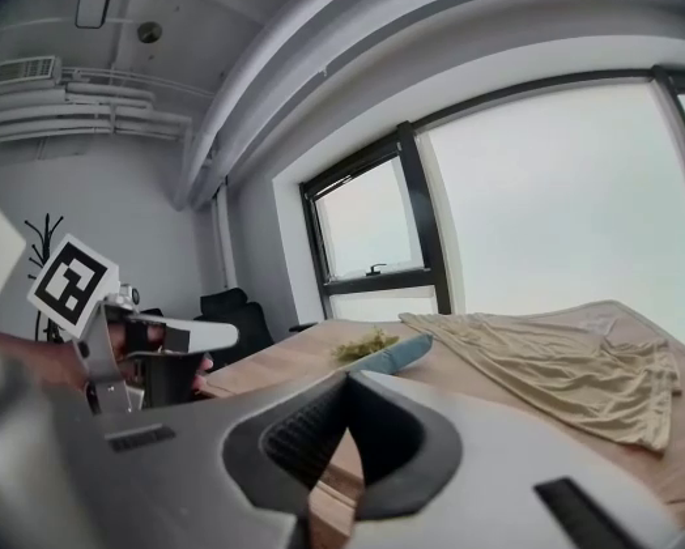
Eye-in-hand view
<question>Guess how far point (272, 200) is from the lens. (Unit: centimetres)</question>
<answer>Its depth is about 137.8 cm.</answer>
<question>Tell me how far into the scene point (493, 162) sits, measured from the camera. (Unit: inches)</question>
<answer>I'd say 31.2 in.</answer>
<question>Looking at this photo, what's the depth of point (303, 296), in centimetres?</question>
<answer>I'd estimate 143.1 cm.</answer>
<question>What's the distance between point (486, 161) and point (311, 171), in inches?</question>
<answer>It comes to 46.1 in.</answer>
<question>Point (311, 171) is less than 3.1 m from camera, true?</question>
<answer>Yes.</answer>
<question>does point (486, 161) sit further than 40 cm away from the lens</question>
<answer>Yes.</answer>
